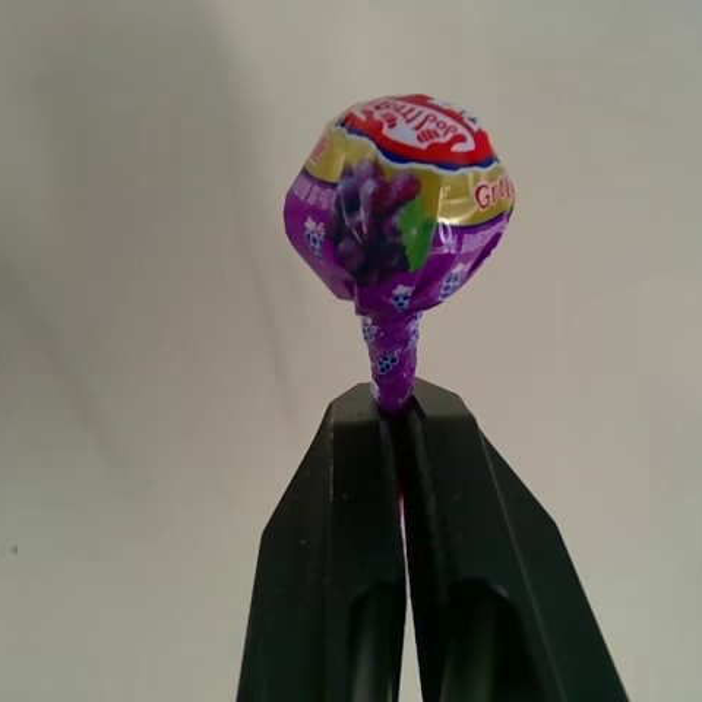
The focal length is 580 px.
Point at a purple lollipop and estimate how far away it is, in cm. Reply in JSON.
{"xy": [398, 198], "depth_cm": 6.9}
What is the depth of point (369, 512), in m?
0.07
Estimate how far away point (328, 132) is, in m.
0.08
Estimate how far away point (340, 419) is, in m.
0.08
